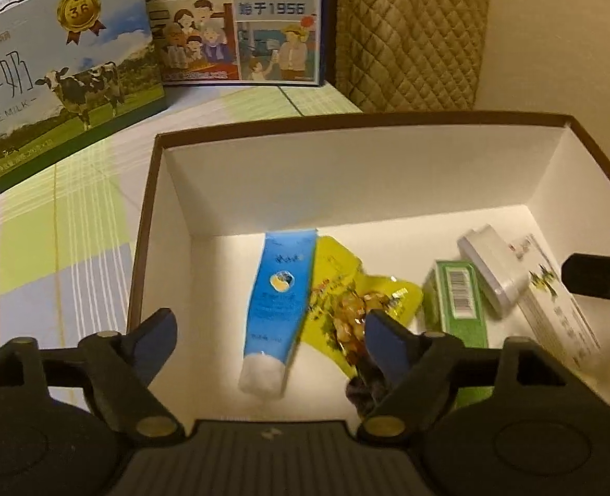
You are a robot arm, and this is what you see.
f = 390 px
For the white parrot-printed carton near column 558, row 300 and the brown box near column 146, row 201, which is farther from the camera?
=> the white parrot-printed carton
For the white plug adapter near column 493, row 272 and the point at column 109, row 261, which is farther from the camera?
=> the point at column 109, row 261
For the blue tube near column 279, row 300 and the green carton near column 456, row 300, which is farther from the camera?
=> the blue tube
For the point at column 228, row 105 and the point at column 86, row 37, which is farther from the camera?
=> the point at column 228, row 105
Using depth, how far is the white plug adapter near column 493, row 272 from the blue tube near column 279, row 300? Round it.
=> 0.15 meters
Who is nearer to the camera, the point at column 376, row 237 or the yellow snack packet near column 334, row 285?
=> the yellow snack packet near column 334, row 285
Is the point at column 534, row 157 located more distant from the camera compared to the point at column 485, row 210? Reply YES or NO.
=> NO
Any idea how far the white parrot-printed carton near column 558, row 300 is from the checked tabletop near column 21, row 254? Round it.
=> 0.49 meters
